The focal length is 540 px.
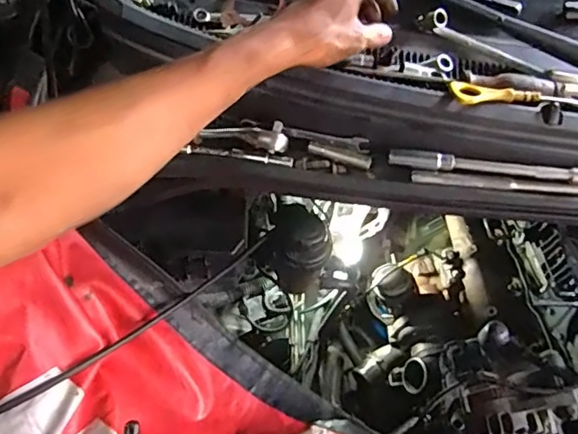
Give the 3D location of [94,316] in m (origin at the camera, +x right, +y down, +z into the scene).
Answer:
(-0.216, 0.110, 0.611)

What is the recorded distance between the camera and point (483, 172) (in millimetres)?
536

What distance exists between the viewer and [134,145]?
393 mm

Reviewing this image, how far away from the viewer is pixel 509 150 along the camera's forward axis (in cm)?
53.2

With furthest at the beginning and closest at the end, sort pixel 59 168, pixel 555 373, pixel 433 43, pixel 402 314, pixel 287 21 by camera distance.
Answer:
pixel 402 314
pixel 555 373
pixel 433 43
pixel 287 21
pixel 59 168

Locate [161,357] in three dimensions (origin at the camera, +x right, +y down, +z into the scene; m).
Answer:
(-0.147, 0.161, 0.634)

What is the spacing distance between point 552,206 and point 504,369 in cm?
27.2

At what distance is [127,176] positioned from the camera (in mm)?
399

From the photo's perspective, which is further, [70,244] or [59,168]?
[70,244]

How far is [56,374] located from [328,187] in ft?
1.07

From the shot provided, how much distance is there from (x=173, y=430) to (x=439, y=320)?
0.53m

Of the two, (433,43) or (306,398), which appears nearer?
(433,43)

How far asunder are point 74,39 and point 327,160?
321 millimetres

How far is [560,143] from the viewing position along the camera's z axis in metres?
0.53

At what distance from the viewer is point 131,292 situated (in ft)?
2.12

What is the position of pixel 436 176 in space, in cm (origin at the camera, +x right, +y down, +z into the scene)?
(14.8, -4.1, 53.8)

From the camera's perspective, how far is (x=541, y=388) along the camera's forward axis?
663 mm

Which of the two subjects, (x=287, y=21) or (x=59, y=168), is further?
(x=287, y=21)

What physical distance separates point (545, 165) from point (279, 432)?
0.41 m

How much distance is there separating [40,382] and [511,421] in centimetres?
53.0

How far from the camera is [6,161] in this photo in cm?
33.9

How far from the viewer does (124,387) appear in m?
0.59

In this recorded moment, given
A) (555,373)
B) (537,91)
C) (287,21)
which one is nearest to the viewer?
(287,21)
